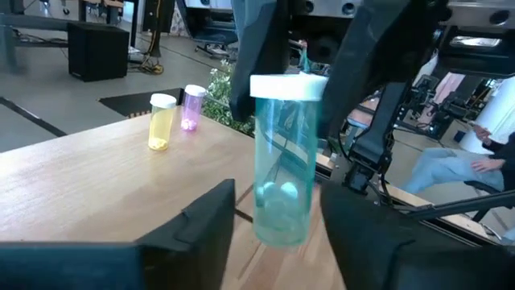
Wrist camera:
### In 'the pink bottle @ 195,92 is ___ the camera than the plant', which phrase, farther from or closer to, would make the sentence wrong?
farther from

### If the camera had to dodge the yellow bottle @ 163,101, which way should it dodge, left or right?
right

